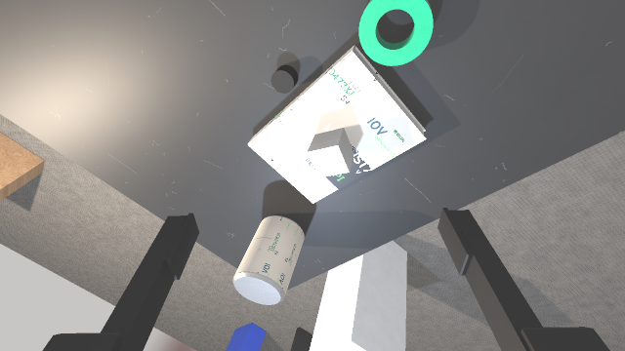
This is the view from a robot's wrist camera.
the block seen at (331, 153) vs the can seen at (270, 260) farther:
the can
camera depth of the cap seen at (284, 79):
32 cm
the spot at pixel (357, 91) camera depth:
30 cm
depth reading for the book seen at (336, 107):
32 cm
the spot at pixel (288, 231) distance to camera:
46 cm
